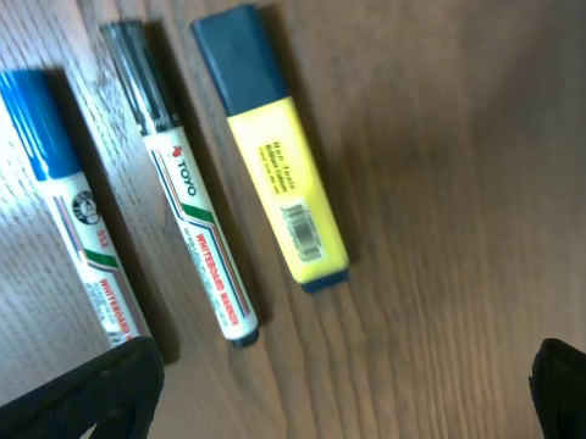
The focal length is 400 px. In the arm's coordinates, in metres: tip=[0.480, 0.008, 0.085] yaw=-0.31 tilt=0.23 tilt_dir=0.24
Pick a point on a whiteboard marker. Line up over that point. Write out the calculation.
Whiteboard marker: at (29, 103)
Where the gripper would land: (305, 241)
Error right in the image ≈ -0.094 m
Error up in the image ≈ 0.055 m
Image right, in the arm's axes = (cos(yaw), sin(yaw)) = (cos(-0.31), sin(-0.31)) = (0.952, -0.305)
Image up, in the arm's axes = (-sin(yaw), cos(yaw)) = (0.305, 0.952)
Move = error right · image right + error up · image up = -0.094 · (0.952, -0.305) + 0.055 · (0.305, 0.952) = (-0.073, 0.081) m
New position = tip + move = (0.480, 0.008) + (-0.073, 0.081) = (0.407, 0.089) m
Distance to move = √((-0.073)² + 0.081²) = 0.109 m
Lined up before moving (within 0.02 m)? 0.109 ≥ 0.02, so no
